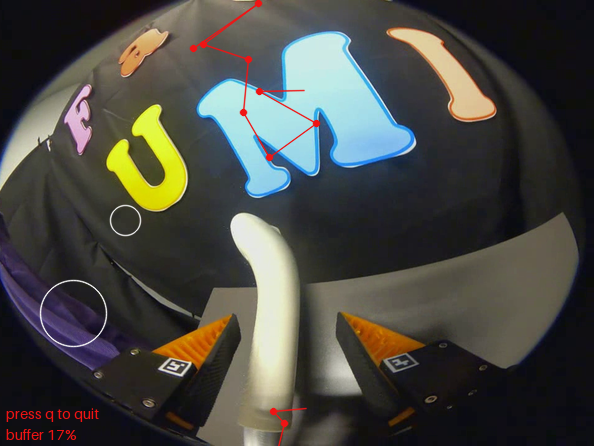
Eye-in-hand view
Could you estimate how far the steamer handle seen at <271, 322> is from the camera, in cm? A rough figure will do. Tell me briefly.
It's about 13 cm away.
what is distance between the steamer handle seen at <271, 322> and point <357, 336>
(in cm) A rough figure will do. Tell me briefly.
I'd say 6 cm.
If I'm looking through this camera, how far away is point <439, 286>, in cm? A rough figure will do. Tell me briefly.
I'd estimate 13 cm.
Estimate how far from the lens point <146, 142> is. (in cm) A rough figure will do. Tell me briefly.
Roughly 39 cm.
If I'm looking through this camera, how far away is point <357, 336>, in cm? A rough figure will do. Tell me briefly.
Depth: 10 cm.
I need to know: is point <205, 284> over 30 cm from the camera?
Yes
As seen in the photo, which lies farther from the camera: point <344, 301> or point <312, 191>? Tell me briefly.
Point <312, 191> is deeper.
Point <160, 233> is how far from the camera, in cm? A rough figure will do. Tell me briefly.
Estimated at 56 cm.
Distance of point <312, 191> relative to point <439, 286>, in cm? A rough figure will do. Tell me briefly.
Just about 32 cm.
